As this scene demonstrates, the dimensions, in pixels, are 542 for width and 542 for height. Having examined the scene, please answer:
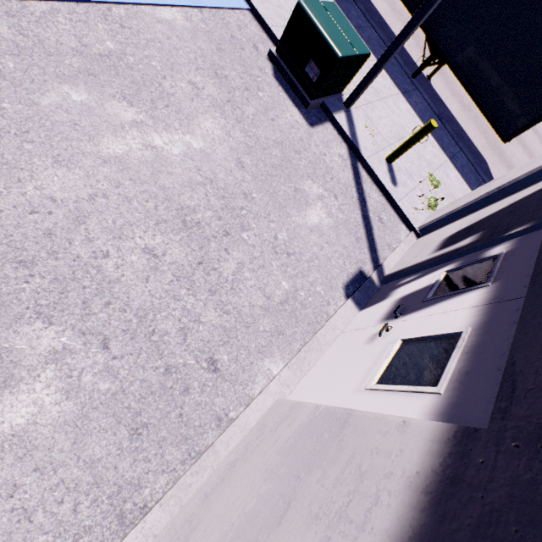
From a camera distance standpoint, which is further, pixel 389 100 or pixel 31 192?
pixel 389 100

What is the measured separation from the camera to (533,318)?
6.57ft

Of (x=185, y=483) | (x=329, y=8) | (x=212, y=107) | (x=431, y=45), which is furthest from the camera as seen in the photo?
(x=431, y=45)

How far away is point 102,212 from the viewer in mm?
3418

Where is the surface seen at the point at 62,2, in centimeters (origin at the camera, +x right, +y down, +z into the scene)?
(-318, -409, 413)

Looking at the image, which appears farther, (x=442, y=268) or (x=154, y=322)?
(x=442, y=268)

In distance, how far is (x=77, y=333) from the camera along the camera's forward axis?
291cm

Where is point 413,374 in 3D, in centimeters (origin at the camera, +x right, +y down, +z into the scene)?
(130, 94, 246)

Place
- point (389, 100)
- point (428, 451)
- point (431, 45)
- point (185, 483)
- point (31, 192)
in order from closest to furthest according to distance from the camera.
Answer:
point (428, 451), point (185, 483), point (31, 192), point (389, 100), point (431, 45)

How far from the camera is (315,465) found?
211cm

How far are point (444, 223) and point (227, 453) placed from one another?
5910 millimetres

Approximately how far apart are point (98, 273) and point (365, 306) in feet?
13.4

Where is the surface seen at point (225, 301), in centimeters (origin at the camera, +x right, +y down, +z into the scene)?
(-63, 43, 377)

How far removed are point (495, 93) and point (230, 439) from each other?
1095 cm

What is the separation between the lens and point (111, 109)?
393cm

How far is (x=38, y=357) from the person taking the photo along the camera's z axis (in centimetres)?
270

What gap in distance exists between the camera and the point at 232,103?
5.08 meters

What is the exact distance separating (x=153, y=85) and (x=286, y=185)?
269 cm

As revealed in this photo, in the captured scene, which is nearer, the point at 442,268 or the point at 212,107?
the point at 442,268

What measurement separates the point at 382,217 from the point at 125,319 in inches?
212

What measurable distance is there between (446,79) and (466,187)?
6691 millimetres

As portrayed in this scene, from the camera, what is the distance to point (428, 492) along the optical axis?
1.43 metres

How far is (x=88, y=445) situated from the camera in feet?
8.73
